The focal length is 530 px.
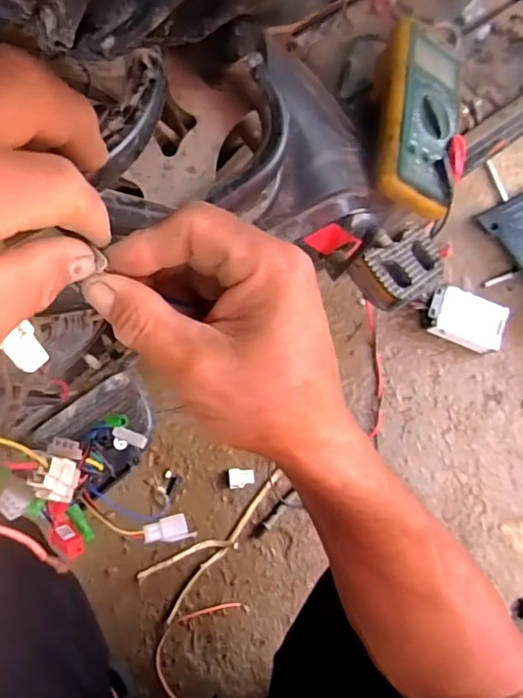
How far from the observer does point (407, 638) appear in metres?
0.305

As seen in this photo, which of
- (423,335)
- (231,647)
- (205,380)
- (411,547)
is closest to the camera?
(205,380)

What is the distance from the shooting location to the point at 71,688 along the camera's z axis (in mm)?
436

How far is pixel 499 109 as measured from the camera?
63.2 cm

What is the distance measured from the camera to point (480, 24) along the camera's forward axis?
2.144 ft

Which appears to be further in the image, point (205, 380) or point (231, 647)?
point (231, 647)

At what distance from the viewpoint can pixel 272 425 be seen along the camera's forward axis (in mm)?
216

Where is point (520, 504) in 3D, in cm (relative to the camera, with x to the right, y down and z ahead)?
(38.8, 23.5, 80.6)

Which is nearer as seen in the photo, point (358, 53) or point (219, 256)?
point (219, 256)

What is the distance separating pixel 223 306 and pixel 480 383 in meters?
0.710

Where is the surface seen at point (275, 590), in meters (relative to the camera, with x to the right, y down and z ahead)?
(0.018, 0.345, 0.746)

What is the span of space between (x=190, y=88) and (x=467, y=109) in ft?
1.287

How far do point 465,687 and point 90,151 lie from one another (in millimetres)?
341

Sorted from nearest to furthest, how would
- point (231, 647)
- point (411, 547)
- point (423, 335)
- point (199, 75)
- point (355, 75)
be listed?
point (411, 547)
point (199, 75)
point (355, 75)
point (231, 647)
point (423, 335)

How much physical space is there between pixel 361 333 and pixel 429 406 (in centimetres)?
15.2

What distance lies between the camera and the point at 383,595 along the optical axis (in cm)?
29.2

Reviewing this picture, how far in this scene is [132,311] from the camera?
0.214 metres

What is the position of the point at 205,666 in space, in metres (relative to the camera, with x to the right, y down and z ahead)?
(-0.078, 0.433, 0.709)

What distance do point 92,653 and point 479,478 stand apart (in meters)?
0.587

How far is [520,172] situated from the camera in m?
0.924

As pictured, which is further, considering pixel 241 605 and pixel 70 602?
pixel 241 605

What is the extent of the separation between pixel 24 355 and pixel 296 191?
12.45 inches

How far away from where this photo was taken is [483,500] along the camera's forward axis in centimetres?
79.8
